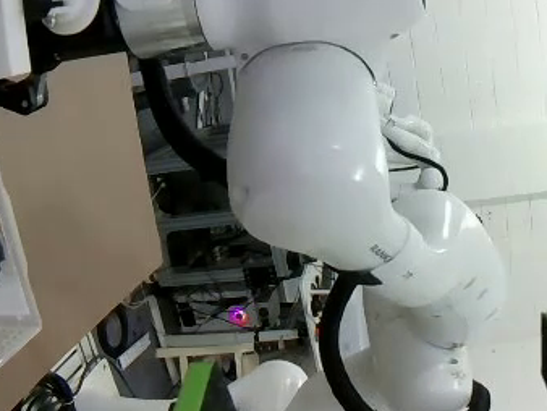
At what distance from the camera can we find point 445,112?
3.698 m

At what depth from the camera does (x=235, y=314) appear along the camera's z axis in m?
2.842

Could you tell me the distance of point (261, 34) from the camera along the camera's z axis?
0.334 m

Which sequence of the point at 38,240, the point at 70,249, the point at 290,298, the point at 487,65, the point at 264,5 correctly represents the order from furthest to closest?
the point at 487,65
the point at 290,298
the point at 70,249
the point at 38,240
the point at 264,5

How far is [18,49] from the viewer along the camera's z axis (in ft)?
0.871

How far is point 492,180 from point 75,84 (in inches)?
133.34

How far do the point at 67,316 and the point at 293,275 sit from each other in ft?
6.212

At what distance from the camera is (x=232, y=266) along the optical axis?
2.756 meters

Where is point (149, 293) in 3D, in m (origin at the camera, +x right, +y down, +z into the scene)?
(-0.617, 0.433, 2.852)

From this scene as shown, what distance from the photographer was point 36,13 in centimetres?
26.9

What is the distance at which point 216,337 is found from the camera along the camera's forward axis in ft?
9.355

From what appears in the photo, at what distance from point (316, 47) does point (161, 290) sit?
2.688 m

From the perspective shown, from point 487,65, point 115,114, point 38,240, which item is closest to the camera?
point 38,240

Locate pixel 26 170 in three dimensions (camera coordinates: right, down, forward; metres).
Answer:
(-0.316, -0.041, 0.707)

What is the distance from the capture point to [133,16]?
322mm

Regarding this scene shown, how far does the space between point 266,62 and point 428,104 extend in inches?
140.64

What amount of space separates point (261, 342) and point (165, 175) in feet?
3.041

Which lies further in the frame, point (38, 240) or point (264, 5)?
point (38, 240)

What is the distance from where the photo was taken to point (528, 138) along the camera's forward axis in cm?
357.9

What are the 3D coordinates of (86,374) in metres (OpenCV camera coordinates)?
(-0.332, 0.292, 0.968)

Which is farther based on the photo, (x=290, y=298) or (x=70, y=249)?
(x=290, y=298)

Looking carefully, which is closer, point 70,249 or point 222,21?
point 222,21

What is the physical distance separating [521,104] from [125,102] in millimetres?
3187
